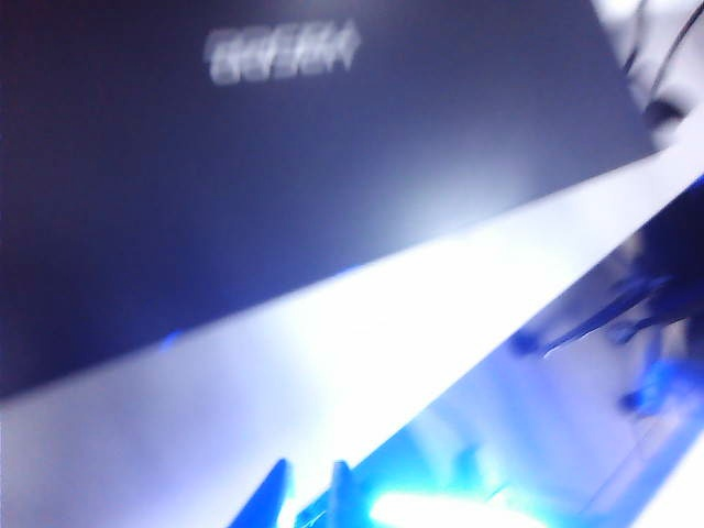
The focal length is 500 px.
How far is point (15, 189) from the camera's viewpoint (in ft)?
0.399

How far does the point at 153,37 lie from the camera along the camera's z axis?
0.146 metres

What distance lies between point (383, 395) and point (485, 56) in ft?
0.495

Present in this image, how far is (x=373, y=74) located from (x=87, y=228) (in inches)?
4.27

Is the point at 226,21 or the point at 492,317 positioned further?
the point at 492,317

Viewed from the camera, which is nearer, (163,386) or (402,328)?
(163,386)

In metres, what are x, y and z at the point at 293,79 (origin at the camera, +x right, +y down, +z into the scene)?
(-0.022, -0.061, 0.165)

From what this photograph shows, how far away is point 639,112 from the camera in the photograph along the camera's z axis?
24.9cm

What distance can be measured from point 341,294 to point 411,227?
0.062 metres

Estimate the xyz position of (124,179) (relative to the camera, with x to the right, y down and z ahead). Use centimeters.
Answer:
(-6.3, -2.3, 13.4)

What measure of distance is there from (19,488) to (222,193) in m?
0.109

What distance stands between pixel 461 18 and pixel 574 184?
8.4cm

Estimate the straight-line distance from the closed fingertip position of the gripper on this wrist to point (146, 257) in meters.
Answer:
0.072

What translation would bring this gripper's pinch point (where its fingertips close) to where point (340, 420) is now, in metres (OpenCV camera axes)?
(0.001, 0.027, 0.112)

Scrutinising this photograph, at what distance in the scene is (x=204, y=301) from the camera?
0.135 meters

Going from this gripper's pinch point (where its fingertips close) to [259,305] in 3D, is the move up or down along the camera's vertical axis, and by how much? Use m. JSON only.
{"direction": "up", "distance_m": 0.027}

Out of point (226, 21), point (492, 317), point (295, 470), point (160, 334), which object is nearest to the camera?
point (160, 334)

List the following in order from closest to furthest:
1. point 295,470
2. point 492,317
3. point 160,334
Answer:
point 160,334 → point 295,470 → point 492,317

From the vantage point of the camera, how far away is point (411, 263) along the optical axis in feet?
0.795

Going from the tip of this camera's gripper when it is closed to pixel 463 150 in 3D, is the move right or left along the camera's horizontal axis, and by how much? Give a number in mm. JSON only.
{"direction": "right", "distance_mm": 48}

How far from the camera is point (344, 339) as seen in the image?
217 mm

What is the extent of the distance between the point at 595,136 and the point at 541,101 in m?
0.033

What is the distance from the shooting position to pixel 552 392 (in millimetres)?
1354

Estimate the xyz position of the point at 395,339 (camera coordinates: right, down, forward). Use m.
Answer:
(0.016, 0.034, 0.228)

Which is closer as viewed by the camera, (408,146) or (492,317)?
(408,146)

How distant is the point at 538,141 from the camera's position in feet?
0.695

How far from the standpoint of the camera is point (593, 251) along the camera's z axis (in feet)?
1.012
